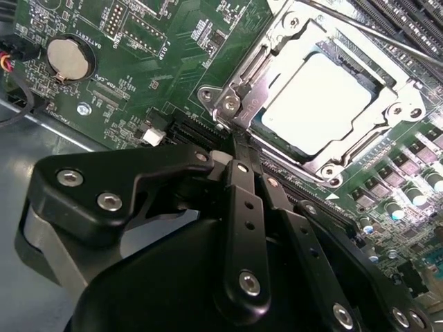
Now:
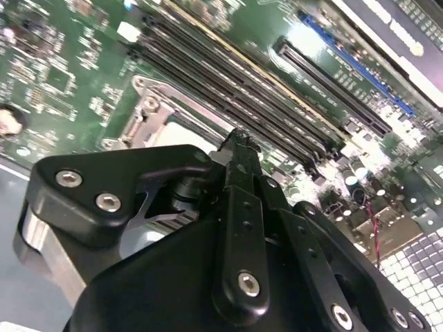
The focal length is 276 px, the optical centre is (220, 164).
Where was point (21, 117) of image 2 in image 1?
[89, 54]
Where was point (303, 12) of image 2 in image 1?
out of view
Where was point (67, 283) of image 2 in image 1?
on the gripper
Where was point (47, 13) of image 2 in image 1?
out of view
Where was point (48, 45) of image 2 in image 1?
out of view
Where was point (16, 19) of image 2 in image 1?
out of view
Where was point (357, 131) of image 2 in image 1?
out of view
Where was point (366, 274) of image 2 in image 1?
on the gripper
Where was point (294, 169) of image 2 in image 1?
out of view
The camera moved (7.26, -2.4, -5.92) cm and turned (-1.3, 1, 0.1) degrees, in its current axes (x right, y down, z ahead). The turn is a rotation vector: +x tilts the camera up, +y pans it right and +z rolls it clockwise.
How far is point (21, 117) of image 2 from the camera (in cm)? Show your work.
Same point in image 1: (89, 54)
Lens distortion: small
Without the rotation = (89, 54) rotated by (1.3, -1, -0.1) degrees = (82, 46)
Shift in y = 46 − 117 = -71 px
Pixels from centre = 46 − 164 = -118 px
Depth = (focal length × move down − pixels from centre × move ahead) / shift = (276 × (-2.4) − (-118) × (-5.92)) / (-71) = (-662.4 − 698.56) / (-71) = -1360.96 / (-71) = 19.2 cm
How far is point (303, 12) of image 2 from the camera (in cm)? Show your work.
Same point in image 1: out of view, so can't triangulate
Depth ≈ 14.5 cm
